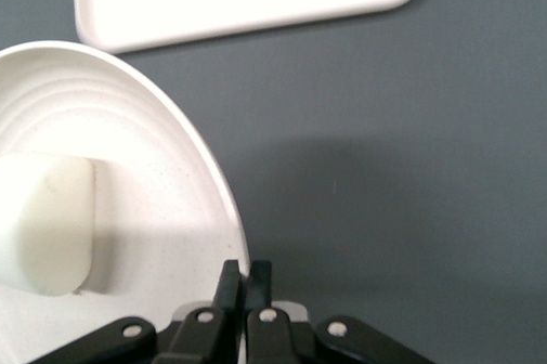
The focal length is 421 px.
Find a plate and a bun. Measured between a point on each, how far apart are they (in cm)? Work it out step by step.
Plate: pixel (149, 165), depth ≈ 17.4 cm
Bun: pixel (32, 220), depth ≈ 15.5 cm
Gap across the image ≈ 4.4 cm
Depth gap = 17.4 − 15.5 = 1.9 cm
Distance = √(gap across the image² + depth gap²) = √(4.4² + 1.9²) = 4.8 cm
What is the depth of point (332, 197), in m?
0.314
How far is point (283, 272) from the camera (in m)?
0.328
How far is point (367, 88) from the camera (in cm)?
30.4
